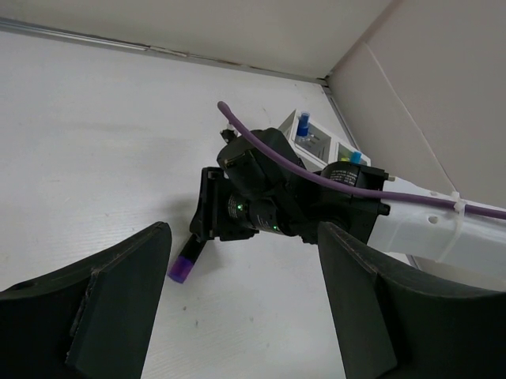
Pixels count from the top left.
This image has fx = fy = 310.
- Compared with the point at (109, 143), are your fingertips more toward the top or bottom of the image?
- Bottom.
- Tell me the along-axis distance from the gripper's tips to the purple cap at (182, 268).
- About 4 in.
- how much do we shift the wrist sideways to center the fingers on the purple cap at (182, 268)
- Left by 4 in.
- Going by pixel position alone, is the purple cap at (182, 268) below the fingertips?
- Yes.
